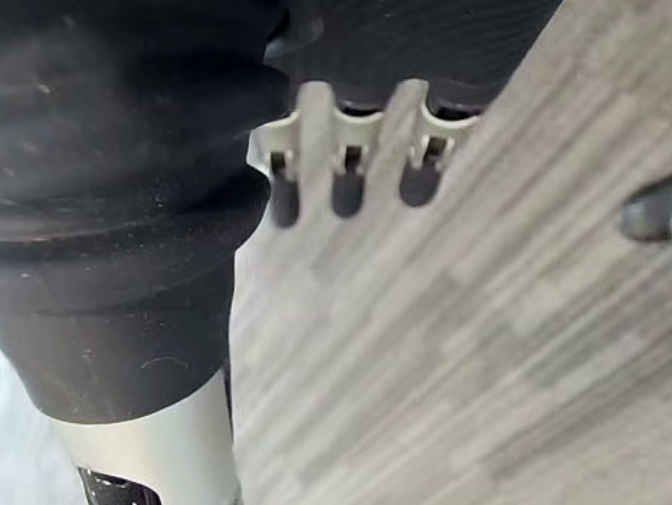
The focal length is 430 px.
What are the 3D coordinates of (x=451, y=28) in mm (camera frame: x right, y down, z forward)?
(24, -47, 94)

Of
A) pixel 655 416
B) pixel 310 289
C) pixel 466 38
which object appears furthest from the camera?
pixel 310 289

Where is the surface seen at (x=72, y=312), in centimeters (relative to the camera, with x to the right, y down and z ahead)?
(-3.5, 0.8, 5.5)

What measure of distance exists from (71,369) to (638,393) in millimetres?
595

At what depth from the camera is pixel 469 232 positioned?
0.590 metres

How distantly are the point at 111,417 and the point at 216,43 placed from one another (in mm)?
55

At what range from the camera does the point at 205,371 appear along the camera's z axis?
70 millimetres

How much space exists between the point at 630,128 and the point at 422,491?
0.569 m

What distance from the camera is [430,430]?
0.655 metres

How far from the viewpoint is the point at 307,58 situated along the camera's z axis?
0.099 meters

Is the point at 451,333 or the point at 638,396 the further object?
the point at 451,333

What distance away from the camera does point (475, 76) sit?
0.114 m

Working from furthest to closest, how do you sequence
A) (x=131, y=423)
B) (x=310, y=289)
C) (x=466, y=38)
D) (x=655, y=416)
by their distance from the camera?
1. (x=310, y=289)
2. (x=655, y=416)
3. (x=466, y=38)
4. (x=131, y=423)

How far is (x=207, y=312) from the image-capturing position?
0.224 feet

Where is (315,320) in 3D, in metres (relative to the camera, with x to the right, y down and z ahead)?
(-0.037, 0.121, 0.764)

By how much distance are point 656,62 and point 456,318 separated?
360 millimetres

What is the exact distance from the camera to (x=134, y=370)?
6.2 centimetres

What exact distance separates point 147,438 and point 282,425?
32.95 inches

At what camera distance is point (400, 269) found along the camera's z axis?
2.151 ft

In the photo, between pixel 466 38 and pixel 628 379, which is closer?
pixel 466 38

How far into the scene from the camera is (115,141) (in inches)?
1.84

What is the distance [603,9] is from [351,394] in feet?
2.034

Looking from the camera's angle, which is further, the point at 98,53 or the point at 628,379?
the point at 628,379
